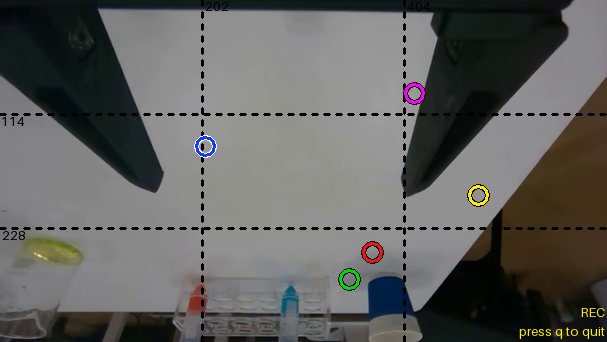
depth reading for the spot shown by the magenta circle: 10.1in.
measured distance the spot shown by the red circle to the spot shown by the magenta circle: 10.4in.
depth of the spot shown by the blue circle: 11.8in.
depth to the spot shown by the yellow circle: 13.9in.
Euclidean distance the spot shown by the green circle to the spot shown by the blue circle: 13.3in.
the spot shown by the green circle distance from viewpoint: 20.1in.
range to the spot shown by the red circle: 17.6in.
